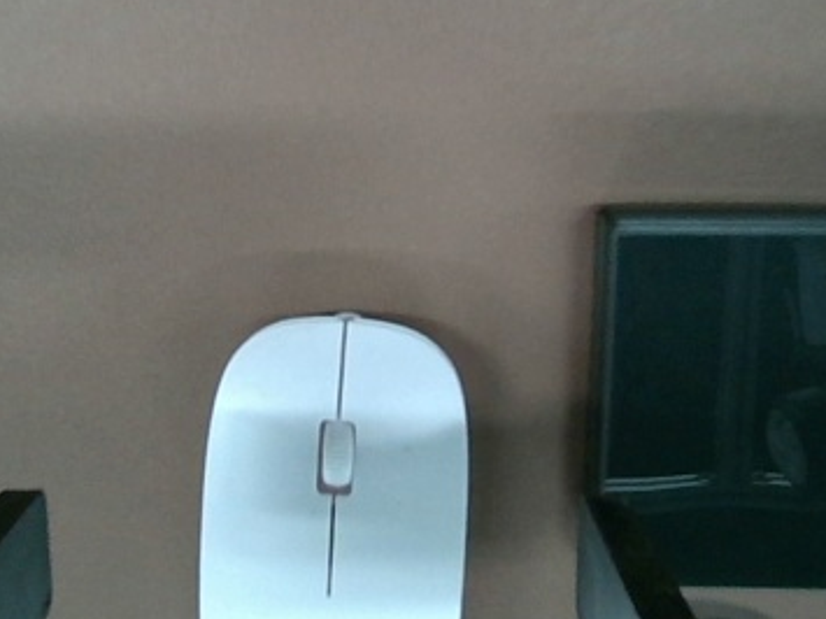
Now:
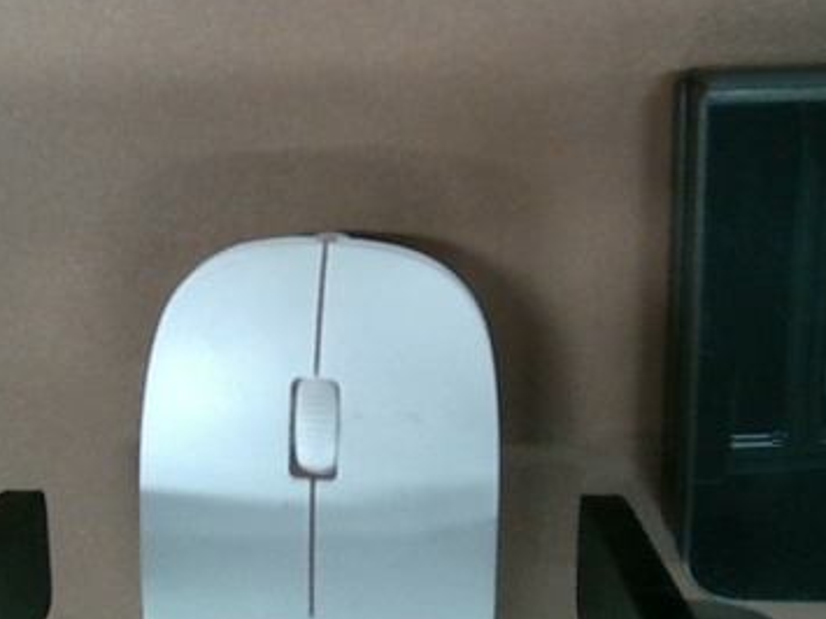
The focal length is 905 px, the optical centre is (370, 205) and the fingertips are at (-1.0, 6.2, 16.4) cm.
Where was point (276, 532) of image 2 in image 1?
[305, 532]
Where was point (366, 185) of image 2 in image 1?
[372, 277]
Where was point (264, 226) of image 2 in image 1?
[296, 305]
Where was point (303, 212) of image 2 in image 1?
[326, 296]
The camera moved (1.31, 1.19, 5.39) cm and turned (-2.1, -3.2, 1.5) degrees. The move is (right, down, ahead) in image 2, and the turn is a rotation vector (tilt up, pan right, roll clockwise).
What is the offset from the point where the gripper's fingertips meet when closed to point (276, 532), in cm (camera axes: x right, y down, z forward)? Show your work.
Match in image 1: (305, 532)
Lens distortion: small
With the camera's turn undone = (305, 532) rotated by (2.1, 3.2, -1.5) degrees = (364, 495)
Parallax in x = 364 − 276 = 88 px
Pixels from centre = 364 − 370 = -6 px
Depth = (focal length × move right − pixels from centre × move ahead) ÷ parallax = (905 × 1.31 − (-6) × 5.39) ÷ 88 = (1185.55 − (-32.34)) ÷ 88 = 1217.89 ÷ 88 = 13.8 cm
Right of the camera = (x − centre x) × depth ÷ focal length = (276 − 370) × 13.8 ÷ 905 = -1.4 cm
Down from the camera = (y − centre y) × depth ÷ focal length = (532 − 205) × 13.8 ÷ 905 = 5.0 cm
From the fingertips = (right, down, depth) − fingertips = (-1.4, 5.0, 13.8) − (-1.0, 6.2, 16.4) = (-0.4, -1.2, -2.6) cm
Would the fingertips close on that exact spot? maybe
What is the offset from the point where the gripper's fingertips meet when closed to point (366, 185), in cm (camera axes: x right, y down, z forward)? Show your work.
Match in image 1: (372, 277)
Lens distortion: small
With the camera's turn undone = (372, 277) rotated by (2.1, 3.2, -1.5) degrees = (424, 243)
Parallax in x = 424 − 366 = 58 px
Pixels from centre = 424 − 370 = 54 px
Depth = (focal length × move right − pixels from centre × move ahead) ÷ parallax = (905 × 1.31 − 54 × 5.39) ÷ 58 = (1185.55 − 291.06) ÷ 58 = 894.49 ÷ 58 = 15.4 cm
Right of the camera = (x − centre x) × depth ÷ focal length = (366 − 370) × 15.4 ÷ 905 = -0.1 cm
Down from the camera = (y − centre y) × depth ÷ focal length = (185 − 205) × 15.4 ÷ 905 = -0.3 cm
From the fingertips = (right, down, depth) − fingertips = (-0.1, -0.3, 15.4) − (-1.0, 6.2, 16.4) = (0.9, -6.5, -1.0) cm
Would the fingertips close on that exact spot? no
